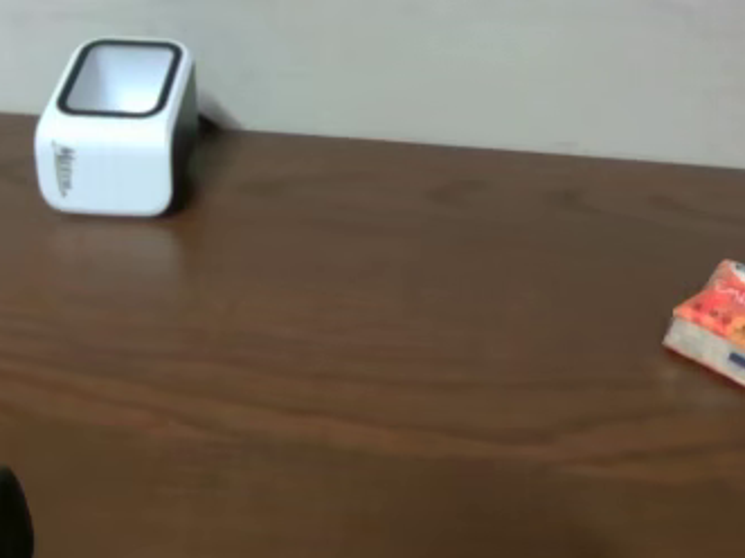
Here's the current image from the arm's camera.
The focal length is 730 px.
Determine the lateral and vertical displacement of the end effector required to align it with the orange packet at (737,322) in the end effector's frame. 0.185m to the right; 0.120m down
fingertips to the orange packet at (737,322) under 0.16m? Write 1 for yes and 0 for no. 0
